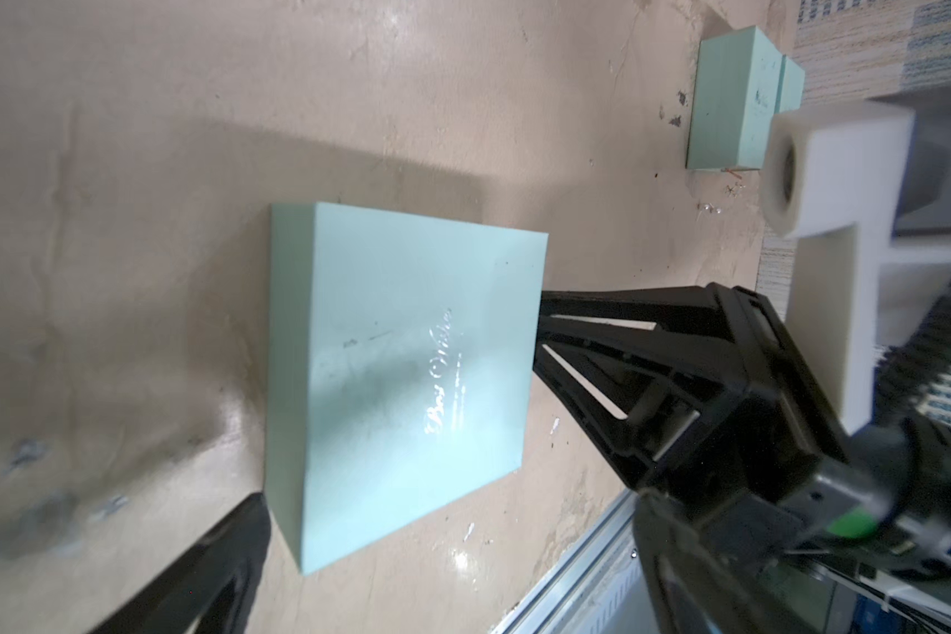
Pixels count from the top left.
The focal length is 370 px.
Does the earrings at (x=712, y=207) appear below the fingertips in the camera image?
no

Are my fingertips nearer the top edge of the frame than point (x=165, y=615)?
yes

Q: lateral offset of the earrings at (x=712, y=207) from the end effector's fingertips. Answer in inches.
10 to the right

